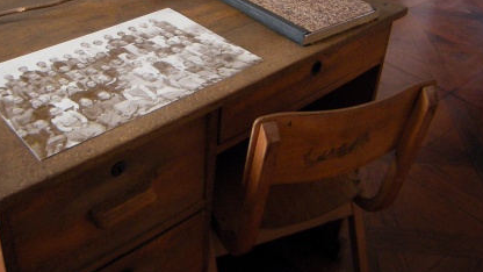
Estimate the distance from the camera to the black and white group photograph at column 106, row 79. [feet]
The black and white group photograph at column 106, row 79 is at a depth of 5.1 ft.

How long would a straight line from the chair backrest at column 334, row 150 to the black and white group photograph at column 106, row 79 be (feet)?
The distance separating the chair backrest at column 334, row 150 and the black and white group photograph at column 106, row 79 is roughly 1.5 ft.

